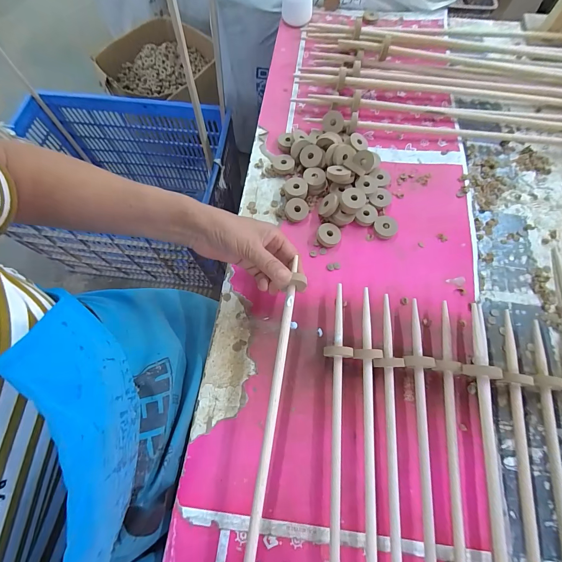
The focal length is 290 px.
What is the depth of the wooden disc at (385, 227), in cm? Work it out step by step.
Edges: (373, 227), (398, 227)
Physical size ≈ 3.7 cm
Apparent size = 398 − 373 = 25 px
Distance = focal length × physical size / apparent size = 290 × 3.7 / 25 = 42.9 cm
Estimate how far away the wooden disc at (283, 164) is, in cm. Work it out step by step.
Edges: (271, 164), (295, 164)
Physical size ≈ 3.9 cm
Apparent size = 295 − 271 = 24 px
Distance = focal length × physical size / apparent size = 290 × 3.9 / 24 = 47.1 cm
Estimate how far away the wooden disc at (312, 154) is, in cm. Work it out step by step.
Edges: (299, 156), (322, 156)
Physical size ≈ 3.8 cm
Apparent size = 322 − 299 = 23 px
Distance = focal length × physical size / apparent size = 290 × 3.8 / 23 = 47.9 cm
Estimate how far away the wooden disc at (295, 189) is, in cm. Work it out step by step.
Edges: (282, 187), (308, 187)
Physical size ≈ 4.1 cm
Apparent size = 308 − 282 = 26 px
Distance = focal length × physical size / apparent size = 290 × 4.1 / 26 = 45.7 cm
